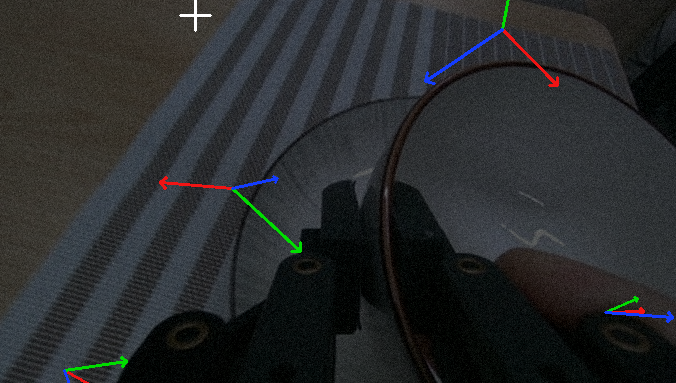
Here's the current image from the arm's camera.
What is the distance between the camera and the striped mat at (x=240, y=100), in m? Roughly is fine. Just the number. 0.21
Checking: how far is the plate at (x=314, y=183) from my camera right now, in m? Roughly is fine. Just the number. 0.16
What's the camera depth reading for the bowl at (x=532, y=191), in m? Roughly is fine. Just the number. 0.17
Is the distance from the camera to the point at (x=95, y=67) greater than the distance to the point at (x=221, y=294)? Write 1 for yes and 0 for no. 1
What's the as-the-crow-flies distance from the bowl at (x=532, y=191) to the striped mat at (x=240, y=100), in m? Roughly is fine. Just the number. 0.17
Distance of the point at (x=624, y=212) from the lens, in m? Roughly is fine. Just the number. 0.16
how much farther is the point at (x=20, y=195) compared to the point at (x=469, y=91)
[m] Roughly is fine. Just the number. 0.03
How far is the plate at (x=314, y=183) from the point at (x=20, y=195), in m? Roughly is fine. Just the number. 0.14
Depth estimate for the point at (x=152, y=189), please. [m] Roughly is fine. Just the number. 0.17
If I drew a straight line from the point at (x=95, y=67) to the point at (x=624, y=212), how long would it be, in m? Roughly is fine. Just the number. 0.30
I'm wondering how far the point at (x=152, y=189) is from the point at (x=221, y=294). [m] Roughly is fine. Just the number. 0.07
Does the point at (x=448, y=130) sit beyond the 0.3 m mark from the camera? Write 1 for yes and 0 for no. 0
